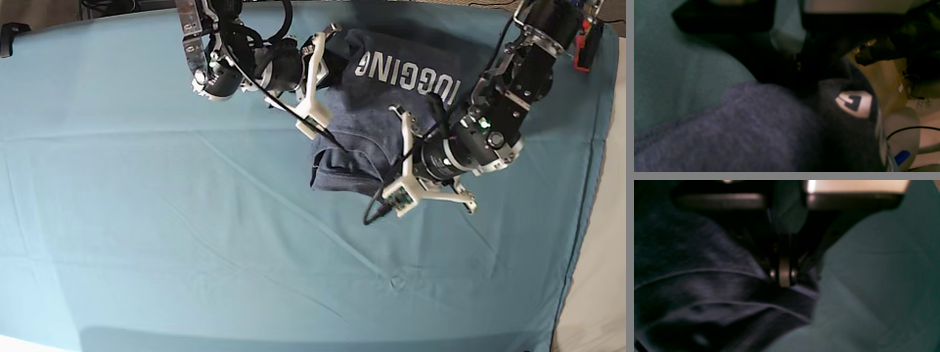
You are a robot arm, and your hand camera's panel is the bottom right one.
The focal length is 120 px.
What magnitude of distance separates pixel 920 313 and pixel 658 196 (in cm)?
40.4

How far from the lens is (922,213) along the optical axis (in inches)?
8.81

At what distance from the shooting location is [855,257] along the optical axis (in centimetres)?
18.6

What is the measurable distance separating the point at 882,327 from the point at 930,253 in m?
0.170

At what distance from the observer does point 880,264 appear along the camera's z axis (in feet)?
0.642

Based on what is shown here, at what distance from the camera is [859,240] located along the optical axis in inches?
7.43

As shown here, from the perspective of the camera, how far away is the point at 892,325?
0.645 ft

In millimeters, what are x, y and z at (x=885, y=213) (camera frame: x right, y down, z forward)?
(155, -83, 201)

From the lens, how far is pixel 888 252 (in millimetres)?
199

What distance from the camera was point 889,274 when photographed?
0.652 ft

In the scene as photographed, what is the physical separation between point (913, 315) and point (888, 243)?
12.9cm

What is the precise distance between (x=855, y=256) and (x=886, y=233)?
65mm

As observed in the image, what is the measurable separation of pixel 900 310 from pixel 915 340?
71 mm

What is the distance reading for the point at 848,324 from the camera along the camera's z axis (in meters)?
0.180

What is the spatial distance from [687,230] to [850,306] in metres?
0.223

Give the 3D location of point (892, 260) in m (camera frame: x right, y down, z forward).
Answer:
(0.165, -0.008, 0.201)

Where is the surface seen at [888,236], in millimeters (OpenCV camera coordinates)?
(160, -46, 201)

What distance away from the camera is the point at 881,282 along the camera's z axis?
0.195 meters
